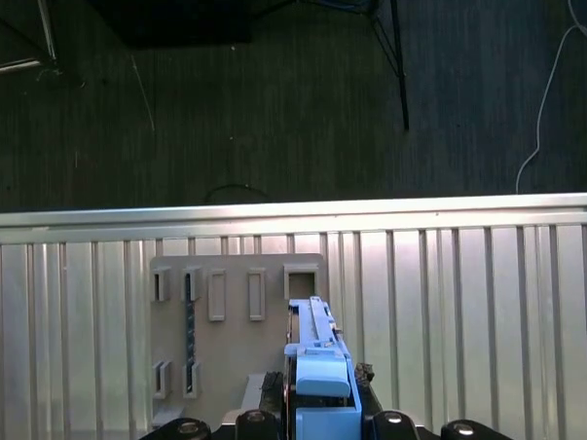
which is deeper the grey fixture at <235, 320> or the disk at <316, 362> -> grey fixture
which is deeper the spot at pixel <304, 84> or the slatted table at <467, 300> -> spot at pixel <304, 84>
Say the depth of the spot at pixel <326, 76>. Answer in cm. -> 124.8
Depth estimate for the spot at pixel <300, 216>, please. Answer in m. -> 0.460
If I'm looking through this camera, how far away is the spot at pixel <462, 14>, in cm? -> 124.6
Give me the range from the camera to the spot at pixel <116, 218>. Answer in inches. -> 18.0
